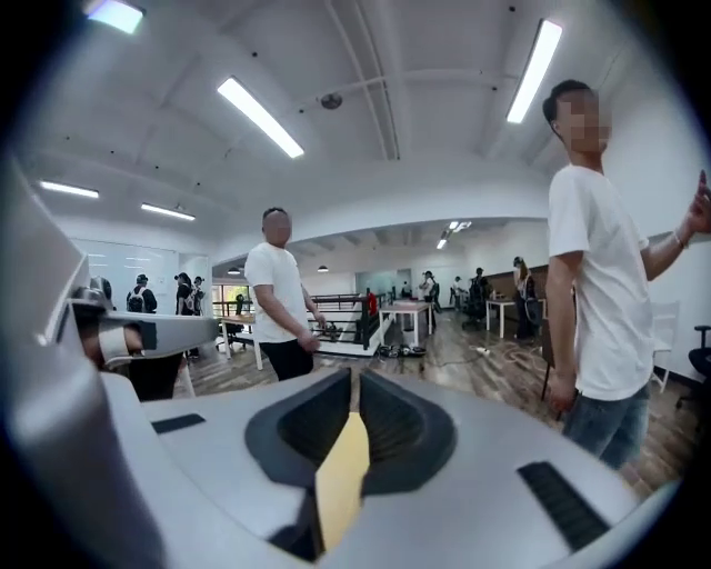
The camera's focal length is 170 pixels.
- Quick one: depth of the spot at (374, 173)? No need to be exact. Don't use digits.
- two hundred sixty-nine centimetres
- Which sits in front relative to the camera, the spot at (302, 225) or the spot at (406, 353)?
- the spot at (406, 353)
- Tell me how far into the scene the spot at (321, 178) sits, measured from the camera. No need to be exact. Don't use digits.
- two hundred ninety-nine centimetres
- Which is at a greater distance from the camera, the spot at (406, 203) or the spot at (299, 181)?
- the spot at (299, 181)
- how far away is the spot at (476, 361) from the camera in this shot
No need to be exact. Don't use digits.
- two hundred five centimetres
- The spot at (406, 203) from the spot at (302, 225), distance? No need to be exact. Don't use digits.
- one hundred ninety-seven centimetres
